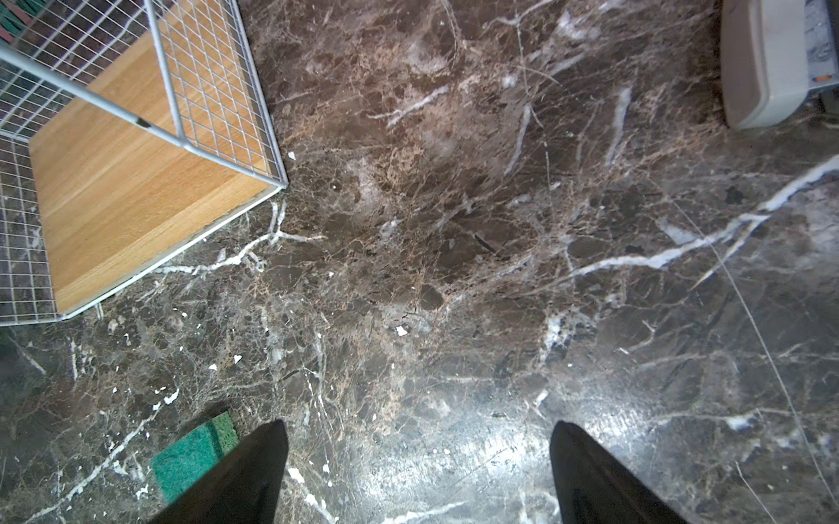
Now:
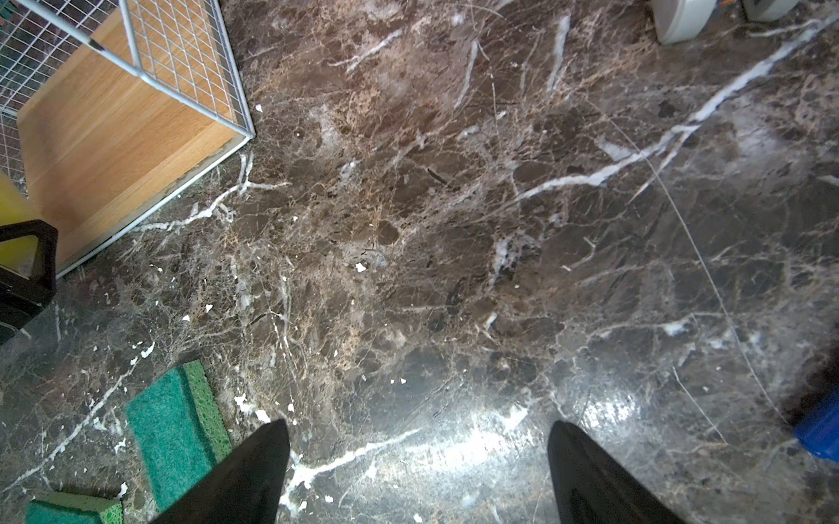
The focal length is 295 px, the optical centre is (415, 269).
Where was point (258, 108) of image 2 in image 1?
[291, 155]
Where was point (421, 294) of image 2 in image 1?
[467, 364]
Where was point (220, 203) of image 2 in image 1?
[250, 251]
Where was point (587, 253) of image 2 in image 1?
[645, 337]
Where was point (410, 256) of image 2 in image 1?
[455, 324]
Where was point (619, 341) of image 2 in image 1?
[678, 430]
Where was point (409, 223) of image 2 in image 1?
[454, 289]
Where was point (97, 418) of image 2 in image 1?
[117, 461]
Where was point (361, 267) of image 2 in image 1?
[402, 331]
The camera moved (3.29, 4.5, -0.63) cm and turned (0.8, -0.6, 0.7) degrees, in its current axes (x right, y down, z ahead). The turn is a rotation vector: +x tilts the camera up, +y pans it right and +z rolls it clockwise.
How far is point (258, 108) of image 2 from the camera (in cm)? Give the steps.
In image 1: (291, 155)
Lens distortion: small, but non-square pixels can throw off triangulation
Depth: about 24.7 cm
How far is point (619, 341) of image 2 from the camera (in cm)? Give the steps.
In image 1: (678, 430)
Lens distortion: small, but non-square pixels can throw off triangulation
Depth: about 16.4 cm
